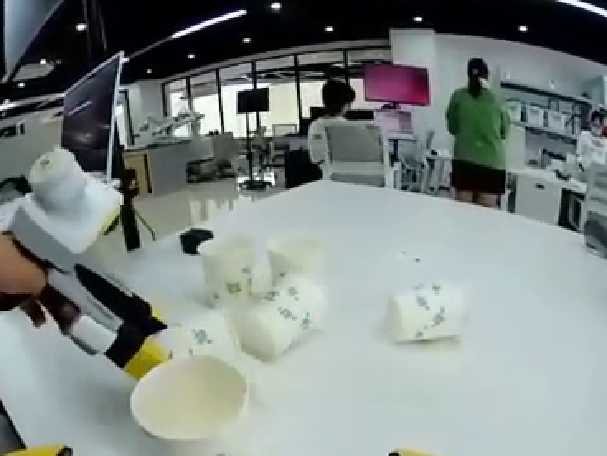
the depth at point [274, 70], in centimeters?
It's about 547.3 centimeters away.
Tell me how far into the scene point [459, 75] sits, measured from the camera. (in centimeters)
It's roughly 432.4 centimeters from the lens.
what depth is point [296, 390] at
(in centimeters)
30.0 centimeters or so.
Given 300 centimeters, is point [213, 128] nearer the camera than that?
No.
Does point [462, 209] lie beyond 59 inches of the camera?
No.
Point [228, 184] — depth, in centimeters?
About 526.7 centimeters from the camera.
